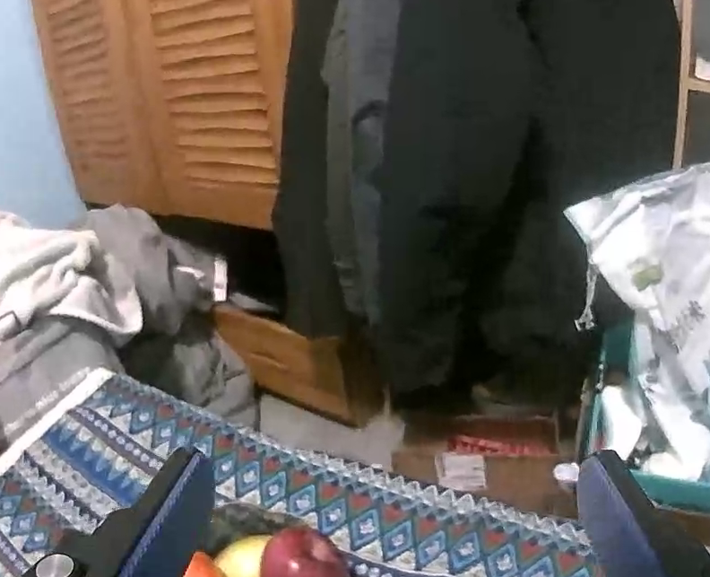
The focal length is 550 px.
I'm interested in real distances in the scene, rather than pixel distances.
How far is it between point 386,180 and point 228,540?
41.7 cm

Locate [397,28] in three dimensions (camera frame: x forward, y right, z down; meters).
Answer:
(0.567, 0.043, -0.289)

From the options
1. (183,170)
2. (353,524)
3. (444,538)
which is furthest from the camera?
(183,170)

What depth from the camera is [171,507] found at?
92mm

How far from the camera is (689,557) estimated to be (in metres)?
0.070

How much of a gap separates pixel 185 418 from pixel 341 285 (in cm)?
28.3

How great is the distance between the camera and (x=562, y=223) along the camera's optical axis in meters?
0.609

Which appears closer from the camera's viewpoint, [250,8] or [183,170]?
[250,8]

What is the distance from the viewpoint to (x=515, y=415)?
0.895 m

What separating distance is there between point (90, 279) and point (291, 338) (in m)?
0.422

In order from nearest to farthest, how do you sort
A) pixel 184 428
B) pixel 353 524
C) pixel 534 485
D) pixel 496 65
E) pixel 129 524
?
pixel 129 524, pixel 353 524, pixel 496 65, pixel 184 428, pixel 534 485

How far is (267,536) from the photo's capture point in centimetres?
44.8

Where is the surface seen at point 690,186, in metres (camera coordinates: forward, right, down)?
(0.547, 0.384, -0.123)

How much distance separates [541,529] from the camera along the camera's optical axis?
438 millimetres

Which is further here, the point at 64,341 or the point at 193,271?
the point at 193,271

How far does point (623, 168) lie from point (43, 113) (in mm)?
1227

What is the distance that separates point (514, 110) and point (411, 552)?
46.0cm

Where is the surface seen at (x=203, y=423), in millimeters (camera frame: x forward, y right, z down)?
(622, -180, 156)

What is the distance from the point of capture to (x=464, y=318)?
0.723 meters

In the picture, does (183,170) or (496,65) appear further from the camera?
(183,170)

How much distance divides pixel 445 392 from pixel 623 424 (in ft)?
1.379

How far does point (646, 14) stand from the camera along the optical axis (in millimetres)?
650

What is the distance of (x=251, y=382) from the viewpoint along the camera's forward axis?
115.1 centimetres
